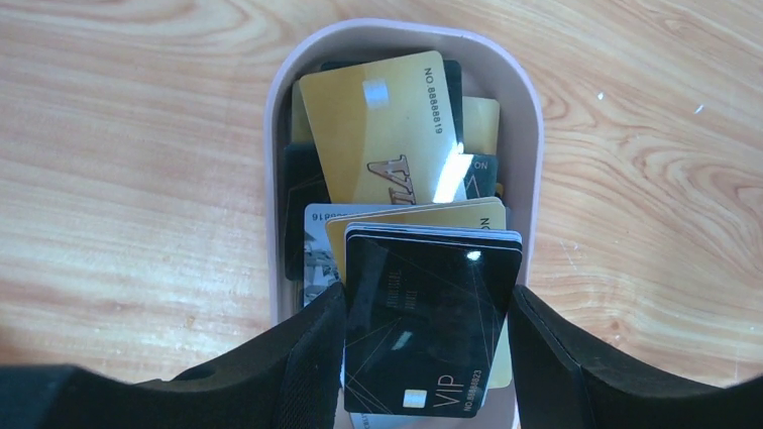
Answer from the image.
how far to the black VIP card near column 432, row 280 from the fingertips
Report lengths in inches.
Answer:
0.6 in
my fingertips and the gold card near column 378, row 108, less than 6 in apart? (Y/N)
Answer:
Y
